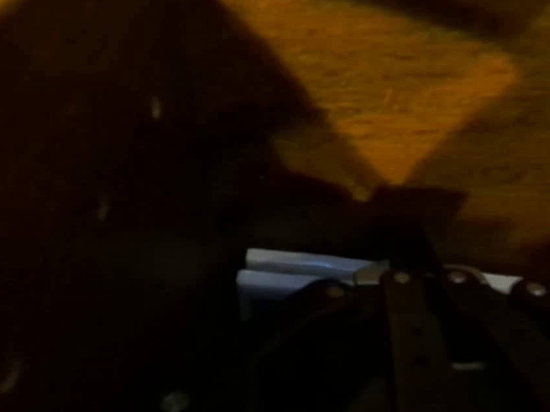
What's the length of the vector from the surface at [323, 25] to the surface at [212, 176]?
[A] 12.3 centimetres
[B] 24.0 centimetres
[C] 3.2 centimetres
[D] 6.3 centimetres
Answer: D
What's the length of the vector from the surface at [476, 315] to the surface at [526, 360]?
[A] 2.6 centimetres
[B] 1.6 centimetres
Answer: B
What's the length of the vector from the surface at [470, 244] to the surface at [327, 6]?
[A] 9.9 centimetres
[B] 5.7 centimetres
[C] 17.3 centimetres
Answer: A
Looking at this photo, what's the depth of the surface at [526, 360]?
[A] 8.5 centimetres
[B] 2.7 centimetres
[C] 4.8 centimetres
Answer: A
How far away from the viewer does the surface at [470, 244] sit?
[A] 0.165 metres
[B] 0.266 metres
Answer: A
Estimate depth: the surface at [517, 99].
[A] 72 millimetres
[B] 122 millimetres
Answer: B
